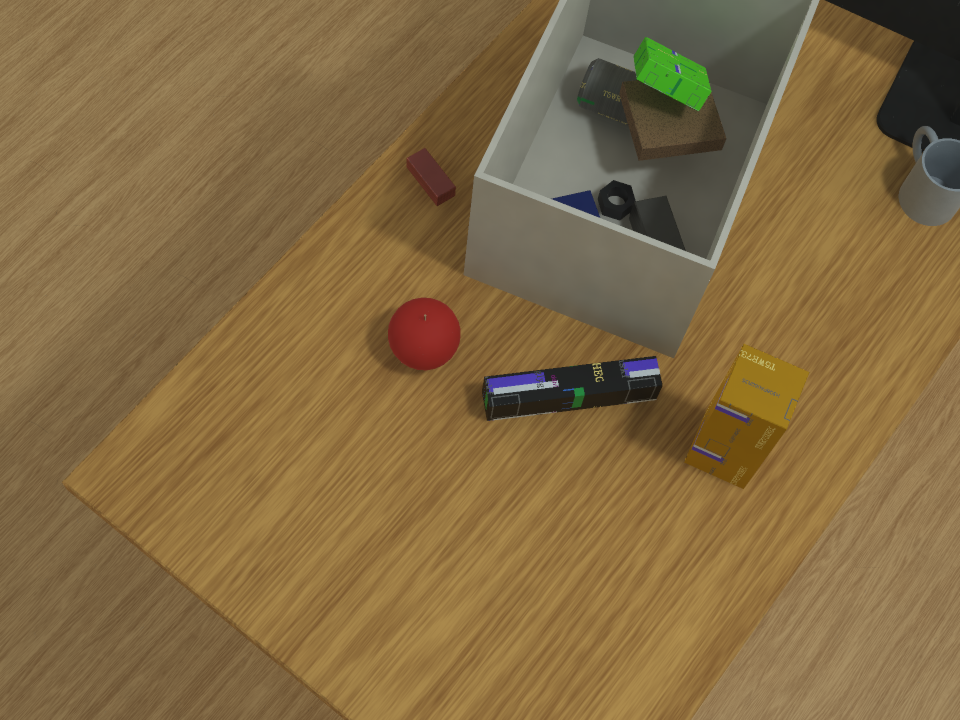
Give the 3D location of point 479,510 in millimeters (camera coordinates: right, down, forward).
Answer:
(-1, 162, 1515)

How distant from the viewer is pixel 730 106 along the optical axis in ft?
5.716

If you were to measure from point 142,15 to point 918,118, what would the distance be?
5.211ft

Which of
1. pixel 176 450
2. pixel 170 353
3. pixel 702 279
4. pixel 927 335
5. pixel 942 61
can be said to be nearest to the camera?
pixel 702 279

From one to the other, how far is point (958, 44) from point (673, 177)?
1.211 feet

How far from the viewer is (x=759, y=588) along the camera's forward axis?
149.9cm

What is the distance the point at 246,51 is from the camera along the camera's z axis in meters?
2.703

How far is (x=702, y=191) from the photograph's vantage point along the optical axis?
169.0 cm

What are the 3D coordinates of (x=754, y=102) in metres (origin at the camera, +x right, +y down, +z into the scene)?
(0.341, -0.320, 1.747)

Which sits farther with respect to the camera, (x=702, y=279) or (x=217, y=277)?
(x=217, y=277)

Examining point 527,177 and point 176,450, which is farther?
point 527,177

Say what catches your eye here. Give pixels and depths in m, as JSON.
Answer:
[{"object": "nut", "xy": [616, 191], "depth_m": 1.671}]

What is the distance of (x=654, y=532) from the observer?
4.978 ft

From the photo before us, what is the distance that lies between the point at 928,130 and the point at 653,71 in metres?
0.356

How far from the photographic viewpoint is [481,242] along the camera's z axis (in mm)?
1544

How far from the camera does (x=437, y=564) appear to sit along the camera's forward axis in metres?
1.488

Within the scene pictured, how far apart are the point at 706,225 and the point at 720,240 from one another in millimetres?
261

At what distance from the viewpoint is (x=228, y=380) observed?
155.8 centimetres
